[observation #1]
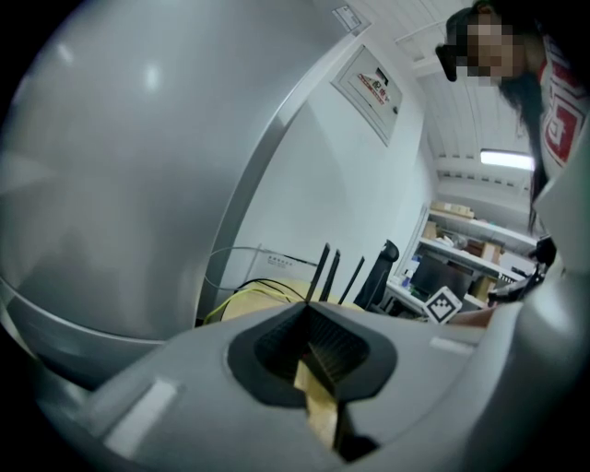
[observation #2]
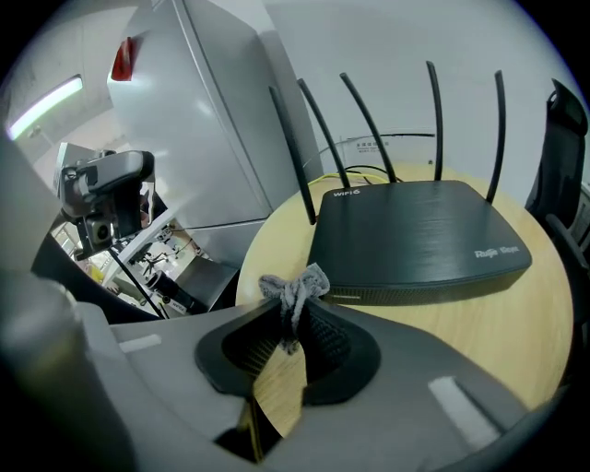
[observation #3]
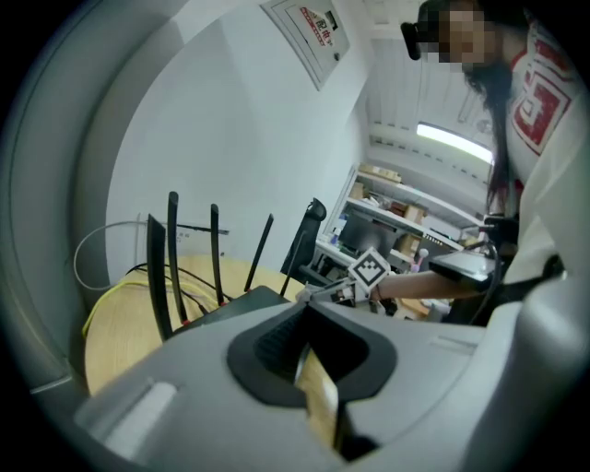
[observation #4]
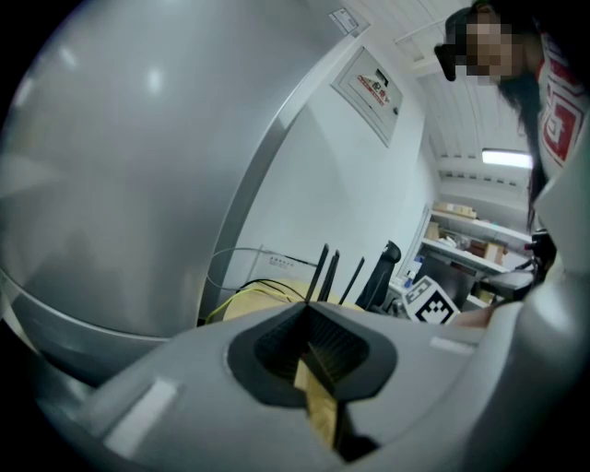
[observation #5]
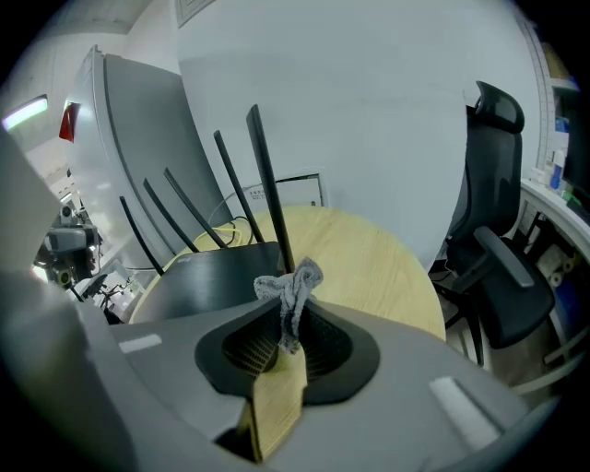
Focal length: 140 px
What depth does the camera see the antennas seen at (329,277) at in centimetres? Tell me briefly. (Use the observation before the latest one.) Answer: Roughly 19.7 cm.
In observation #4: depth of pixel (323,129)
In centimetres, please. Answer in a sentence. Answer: I'd say 48.1 cm.
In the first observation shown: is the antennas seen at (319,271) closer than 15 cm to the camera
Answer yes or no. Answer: No.
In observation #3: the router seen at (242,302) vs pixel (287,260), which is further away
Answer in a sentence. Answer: Pixel (287,260) is the farther one.
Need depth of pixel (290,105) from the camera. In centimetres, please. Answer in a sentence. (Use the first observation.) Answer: Its depth is about 42.0 cm.
